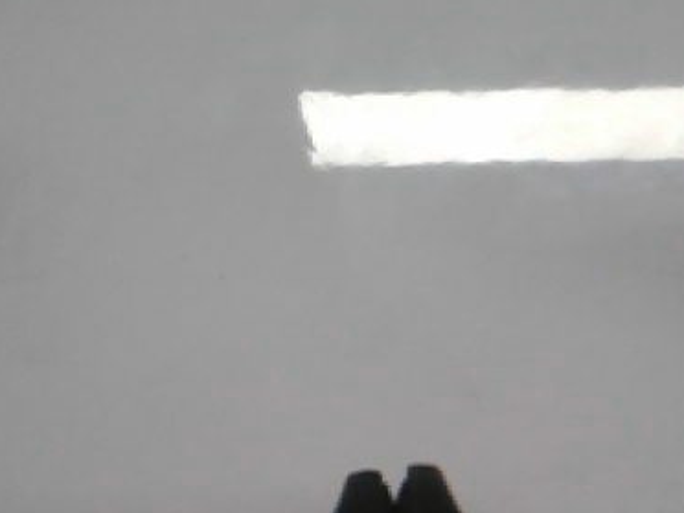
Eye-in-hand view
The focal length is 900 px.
By my estimate, the point at (x=662, y=122) is 296 mm from the camera.
The z-distance from the camera to the point at (x=372, y=175) is 305 mm.
Looking through the camera, the point at (x=543, y=195) is about 294 mm away.
Measured from the camera, the bare whiteboard near (x=78, y=330) is 300 mm away.
The camera is separated from the point at (x=262, y=478) by 275 mm.
The distance from the point at (x=162, y=50) to the bare whiteboard near (x=78, y=330) is 106 mm.
Measured in 3D, the distance from the point at (x=262, y=478) to the point at (x=455, y=239) is 97 mm.
